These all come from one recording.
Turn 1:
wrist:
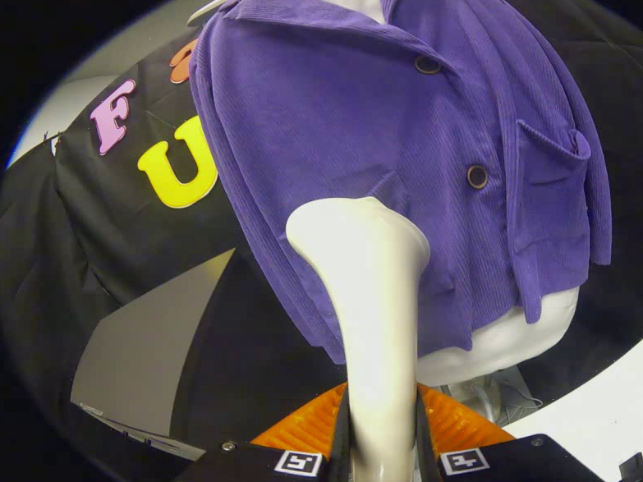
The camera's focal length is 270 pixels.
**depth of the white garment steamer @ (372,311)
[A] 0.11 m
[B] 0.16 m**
A

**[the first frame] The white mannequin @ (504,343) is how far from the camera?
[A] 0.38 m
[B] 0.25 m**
B

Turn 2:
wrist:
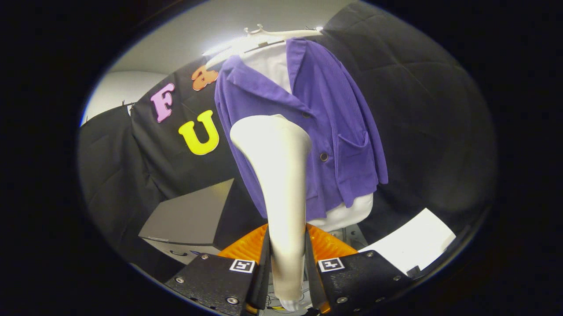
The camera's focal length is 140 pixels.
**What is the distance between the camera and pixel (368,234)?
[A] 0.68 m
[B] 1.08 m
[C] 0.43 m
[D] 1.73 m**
B

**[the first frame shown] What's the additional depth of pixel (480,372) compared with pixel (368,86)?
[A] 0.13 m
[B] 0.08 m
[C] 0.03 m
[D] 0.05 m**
B

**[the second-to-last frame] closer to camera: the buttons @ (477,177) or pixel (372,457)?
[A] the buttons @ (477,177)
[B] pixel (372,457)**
B

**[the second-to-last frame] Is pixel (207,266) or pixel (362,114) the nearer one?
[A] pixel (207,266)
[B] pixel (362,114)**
B

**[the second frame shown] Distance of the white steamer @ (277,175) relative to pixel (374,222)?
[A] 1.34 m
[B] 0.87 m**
A

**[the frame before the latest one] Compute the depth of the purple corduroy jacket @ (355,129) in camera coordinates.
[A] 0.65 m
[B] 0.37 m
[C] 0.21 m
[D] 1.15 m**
C

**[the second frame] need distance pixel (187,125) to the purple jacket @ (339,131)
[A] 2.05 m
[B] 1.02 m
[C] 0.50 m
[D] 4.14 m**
B

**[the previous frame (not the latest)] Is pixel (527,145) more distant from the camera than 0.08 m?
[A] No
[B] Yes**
B

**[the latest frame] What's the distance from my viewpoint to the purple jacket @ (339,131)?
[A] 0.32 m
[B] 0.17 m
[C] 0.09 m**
A

